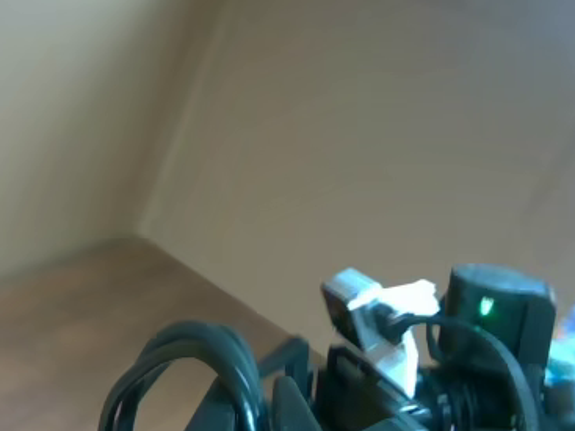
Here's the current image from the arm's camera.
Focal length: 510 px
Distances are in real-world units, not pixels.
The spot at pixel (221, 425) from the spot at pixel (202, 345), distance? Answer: About 29 mm, straight-line.
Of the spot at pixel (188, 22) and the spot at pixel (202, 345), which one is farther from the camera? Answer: The spot at pixel (188, 22) lies farther out.
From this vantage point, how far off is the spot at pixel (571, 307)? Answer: I'd say 829 mm.
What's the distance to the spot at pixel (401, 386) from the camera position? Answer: Roughly 322 mm.
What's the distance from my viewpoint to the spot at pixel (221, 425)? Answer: The depth is 71 mm.
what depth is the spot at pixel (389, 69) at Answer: It's about 884 mm away.
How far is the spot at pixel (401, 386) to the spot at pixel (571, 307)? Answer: ~634 mm
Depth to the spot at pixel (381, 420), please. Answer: Close to 302 mm.
